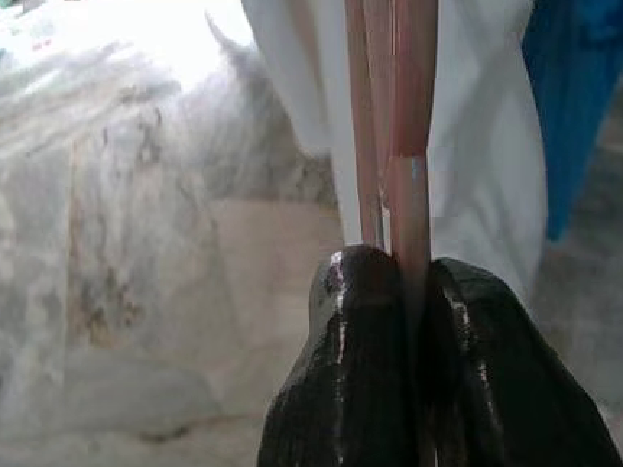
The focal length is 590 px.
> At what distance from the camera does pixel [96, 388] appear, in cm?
About 102.1cm
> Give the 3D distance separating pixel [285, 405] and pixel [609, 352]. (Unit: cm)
About 90.2cm
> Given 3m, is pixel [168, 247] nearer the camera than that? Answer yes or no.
Yes
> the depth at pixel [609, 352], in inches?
About 32.7in
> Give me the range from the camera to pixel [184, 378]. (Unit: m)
About 0.985m
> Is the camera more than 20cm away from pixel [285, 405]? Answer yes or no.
No
